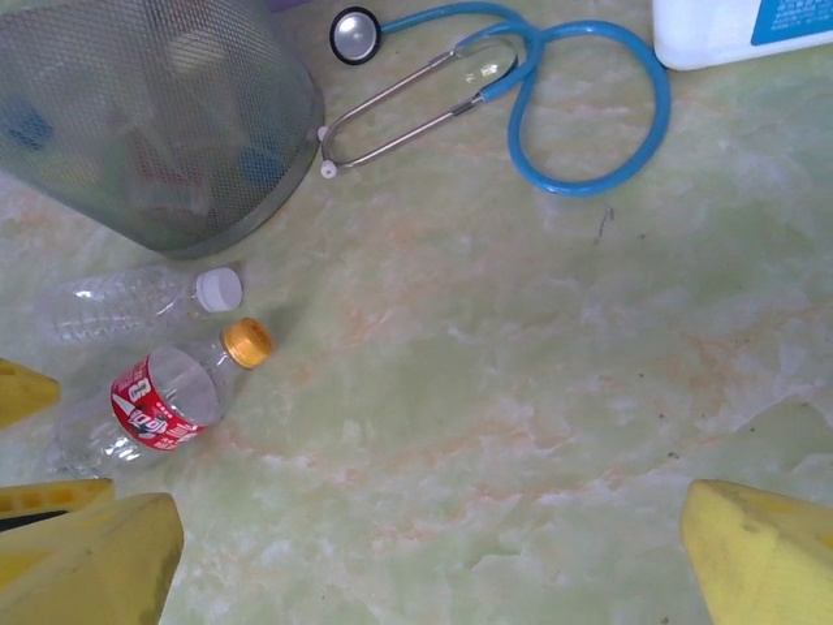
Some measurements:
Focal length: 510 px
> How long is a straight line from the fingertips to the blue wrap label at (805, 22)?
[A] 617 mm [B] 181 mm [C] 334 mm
C
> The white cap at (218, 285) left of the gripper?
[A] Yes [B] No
A
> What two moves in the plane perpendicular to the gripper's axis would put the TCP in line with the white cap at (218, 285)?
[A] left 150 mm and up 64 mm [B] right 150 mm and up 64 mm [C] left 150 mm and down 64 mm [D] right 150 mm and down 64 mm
C
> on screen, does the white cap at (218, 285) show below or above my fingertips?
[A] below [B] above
B
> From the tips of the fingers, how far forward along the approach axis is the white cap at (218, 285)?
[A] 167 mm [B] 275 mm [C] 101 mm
B
